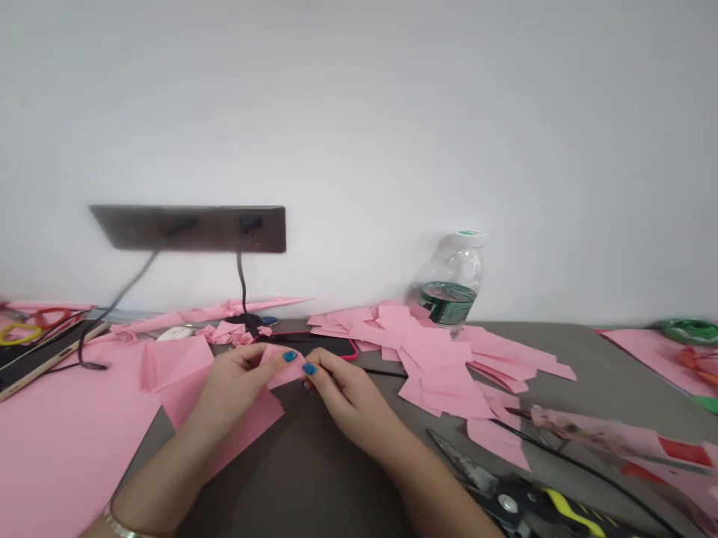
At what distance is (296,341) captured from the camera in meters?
0.41

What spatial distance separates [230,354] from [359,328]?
8.36 inches

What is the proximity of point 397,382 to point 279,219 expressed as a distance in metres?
0.31

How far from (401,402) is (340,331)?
135 mm

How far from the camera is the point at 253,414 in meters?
0.23

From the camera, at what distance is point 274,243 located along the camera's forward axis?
0.973 ft

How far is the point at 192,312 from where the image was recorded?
1.045ft

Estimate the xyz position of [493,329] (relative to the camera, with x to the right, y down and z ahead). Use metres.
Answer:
(0.209, 0.133, 0.474)

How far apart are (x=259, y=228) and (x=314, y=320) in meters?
0.24

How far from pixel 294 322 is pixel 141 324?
260mm

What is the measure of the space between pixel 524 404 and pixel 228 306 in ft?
1.29

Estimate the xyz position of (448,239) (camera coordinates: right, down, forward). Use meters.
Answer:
(0.104, -0.048, 0.339)

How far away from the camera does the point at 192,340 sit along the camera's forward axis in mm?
292

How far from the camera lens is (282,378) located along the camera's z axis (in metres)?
0.23

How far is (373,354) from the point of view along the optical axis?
0.36 m

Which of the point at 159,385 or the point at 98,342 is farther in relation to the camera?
the point at 98,342

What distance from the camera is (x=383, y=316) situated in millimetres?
394

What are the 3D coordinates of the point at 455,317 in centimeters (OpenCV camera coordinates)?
(12.0, 8.5, 36.5)

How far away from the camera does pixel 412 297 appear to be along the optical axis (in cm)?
40.4
